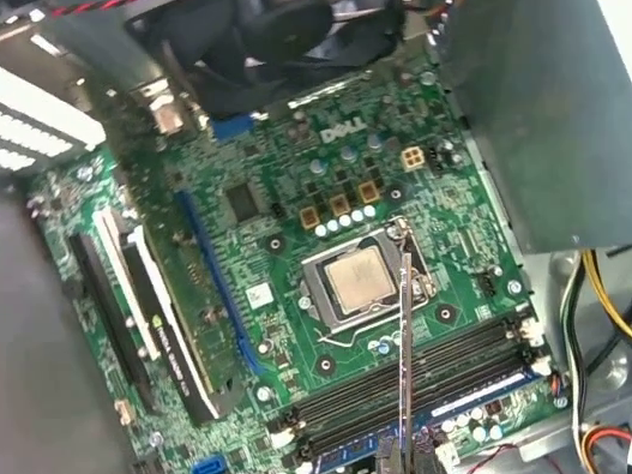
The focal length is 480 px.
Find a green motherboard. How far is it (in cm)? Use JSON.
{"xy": [272, 232], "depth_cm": 27.4}
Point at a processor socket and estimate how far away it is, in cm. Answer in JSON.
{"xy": [349, 283], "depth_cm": 26.9}
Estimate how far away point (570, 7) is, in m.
0.152
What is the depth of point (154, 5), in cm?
13.0
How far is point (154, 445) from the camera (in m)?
0.268
